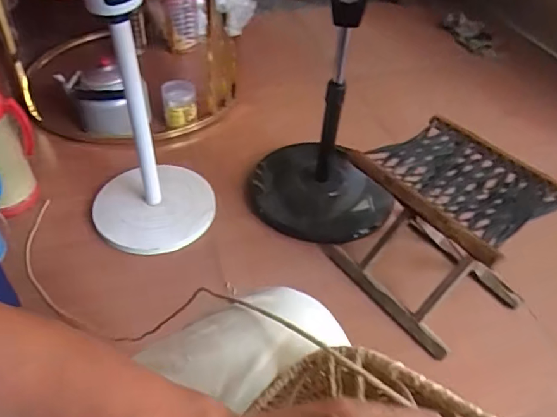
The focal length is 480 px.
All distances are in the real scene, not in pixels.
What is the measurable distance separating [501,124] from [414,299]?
2.521 feet

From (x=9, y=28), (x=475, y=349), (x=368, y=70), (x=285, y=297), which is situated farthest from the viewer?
(x=368, y=70)

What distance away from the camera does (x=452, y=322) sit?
955 mm

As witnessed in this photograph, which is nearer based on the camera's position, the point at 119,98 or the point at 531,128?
the point at 119,98

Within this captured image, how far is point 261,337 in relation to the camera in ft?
1.338

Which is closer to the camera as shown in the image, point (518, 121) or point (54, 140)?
point (54, 140)

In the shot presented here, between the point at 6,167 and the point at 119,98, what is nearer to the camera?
the point at 6,167

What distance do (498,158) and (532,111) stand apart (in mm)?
813

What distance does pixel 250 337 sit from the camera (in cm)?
40.7

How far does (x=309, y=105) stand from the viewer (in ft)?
4.840

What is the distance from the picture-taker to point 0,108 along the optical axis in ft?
3.123

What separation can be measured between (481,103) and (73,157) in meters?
1.327

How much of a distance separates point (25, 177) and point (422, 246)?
0.922 m

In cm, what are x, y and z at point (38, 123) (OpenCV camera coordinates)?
(-68.2, -24.3, 129.6)

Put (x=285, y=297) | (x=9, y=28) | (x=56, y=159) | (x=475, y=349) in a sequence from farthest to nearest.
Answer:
(x=56, y=159) → (x=9, y=28) → (x=475, y=349) → (x=285, y=297)

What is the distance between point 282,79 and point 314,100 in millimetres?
145

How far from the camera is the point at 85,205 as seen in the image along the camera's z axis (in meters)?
1.143

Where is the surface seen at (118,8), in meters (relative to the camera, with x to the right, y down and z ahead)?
(-0.263, -0.330, 0.759)

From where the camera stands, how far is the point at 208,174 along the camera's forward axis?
4.389ft

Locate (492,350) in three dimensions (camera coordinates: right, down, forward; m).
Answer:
(0.384, 0.258, 0.926)

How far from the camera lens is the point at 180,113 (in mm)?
1349

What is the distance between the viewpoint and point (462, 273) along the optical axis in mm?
944

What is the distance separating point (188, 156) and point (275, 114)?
32.8 cm
